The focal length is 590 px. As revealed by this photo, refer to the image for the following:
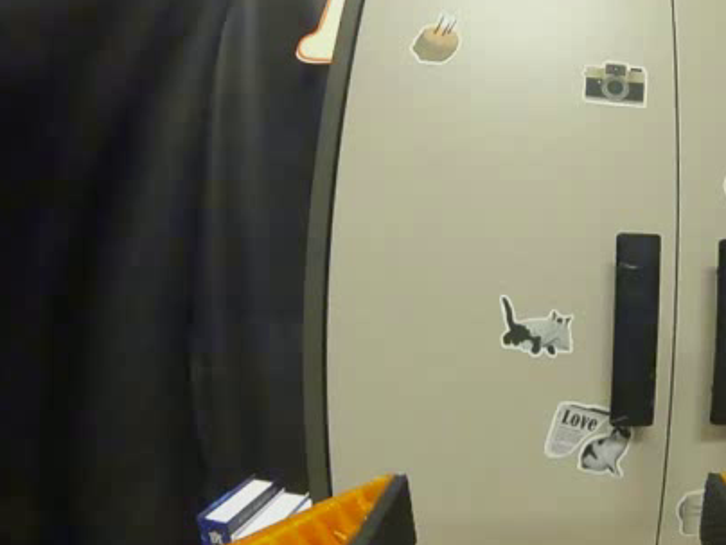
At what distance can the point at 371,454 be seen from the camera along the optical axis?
1.346 feet

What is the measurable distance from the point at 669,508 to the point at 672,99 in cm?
35.5

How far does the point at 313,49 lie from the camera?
2.953 feet

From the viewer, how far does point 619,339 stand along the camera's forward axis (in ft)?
1.099

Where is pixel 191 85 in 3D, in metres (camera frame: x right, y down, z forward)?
(-0.309, -0.338, 0.899)

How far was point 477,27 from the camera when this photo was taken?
391 mm

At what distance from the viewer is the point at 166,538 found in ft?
2.591

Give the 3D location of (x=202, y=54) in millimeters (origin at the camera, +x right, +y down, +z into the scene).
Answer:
(-306, -407, 916)

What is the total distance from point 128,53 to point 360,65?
491 millimetres

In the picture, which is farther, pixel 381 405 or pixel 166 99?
pixel 166 99

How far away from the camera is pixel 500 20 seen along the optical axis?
0.387m

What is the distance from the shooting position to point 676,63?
354mm

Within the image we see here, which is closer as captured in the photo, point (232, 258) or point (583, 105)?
point (583, 105)

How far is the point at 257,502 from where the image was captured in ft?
2.051

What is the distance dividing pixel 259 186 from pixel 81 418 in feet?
1.635

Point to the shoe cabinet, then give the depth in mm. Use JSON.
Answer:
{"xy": [522, 169], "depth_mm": 381}

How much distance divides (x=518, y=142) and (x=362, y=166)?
0.372 feet

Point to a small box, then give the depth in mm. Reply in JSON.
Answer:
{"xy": [248, 508], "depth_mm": 604}

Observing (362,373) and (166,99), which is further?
(166,99)
